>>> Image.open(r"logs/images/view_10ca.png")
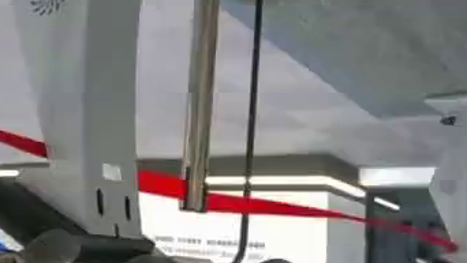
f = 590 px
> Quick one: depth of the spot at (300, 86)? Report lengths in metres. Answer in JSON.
{"value_m": 3.49}
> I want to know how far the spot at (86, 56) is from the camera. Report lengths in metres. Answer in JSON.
{"value_m": 1.10}
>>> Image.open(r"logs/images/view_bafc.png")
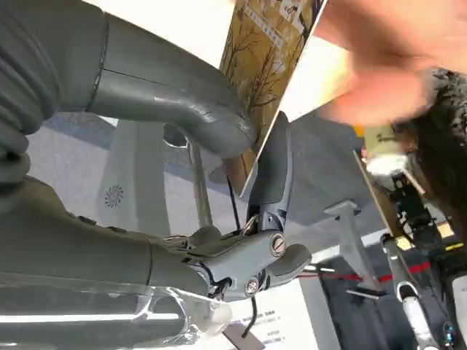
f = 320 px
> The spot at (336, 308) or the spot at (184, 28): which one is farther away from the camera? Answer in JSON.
{"value": "spot at (336, 308)"}
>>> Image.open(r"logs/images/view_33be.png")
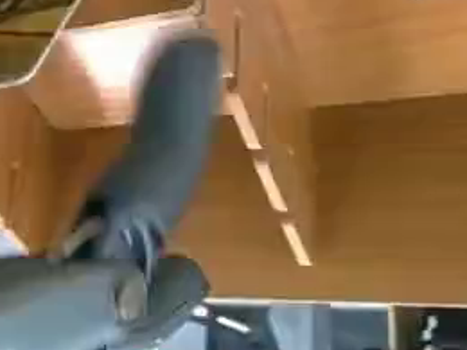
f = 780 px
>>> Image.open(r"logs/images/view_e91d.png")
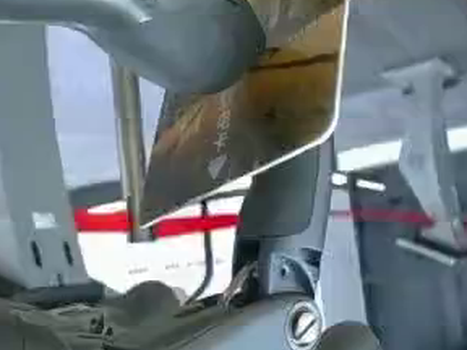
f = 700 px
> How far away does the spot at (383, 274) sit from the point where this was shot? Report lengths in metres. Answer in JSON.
{"value_m": 6.22}
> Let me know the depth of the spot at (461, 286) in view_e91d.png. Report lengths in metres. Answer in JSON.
{"value_m": 6.00}
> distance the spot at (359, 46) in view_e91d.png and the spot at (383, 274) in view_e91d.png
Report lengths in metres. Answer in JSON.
{"value_m": 3.32}
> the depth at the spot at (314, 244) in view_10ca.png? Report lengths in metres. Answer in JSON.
{"value_m": 5.38}
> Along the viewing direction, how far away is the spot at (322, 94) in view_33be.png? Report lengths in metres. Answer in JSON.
{"value_m": 0.25}
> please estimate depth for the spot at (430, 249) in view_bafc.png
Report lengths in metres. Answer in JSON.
{"value_m": 1.53}
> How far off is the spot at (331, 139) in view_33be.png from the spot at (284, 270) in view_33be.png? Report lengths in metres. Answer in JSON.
{"value_m": 0.04}
